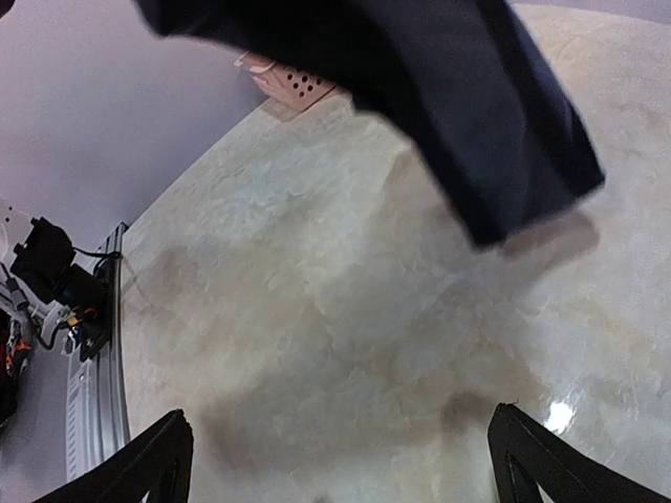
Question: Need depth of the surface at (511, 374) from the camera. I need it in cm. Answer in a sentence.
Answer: That's 15.6 cm.

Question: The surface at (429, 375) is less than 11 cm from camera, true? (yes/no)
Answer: no

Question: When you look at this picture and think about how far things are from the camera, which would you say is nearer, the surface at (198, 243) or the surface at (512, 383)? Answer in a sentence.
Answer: That would be the surface at (512, 383).

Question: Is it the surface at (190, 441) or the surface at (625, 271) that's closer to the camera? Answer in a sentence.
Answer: The surface at (190, 441) is closer.

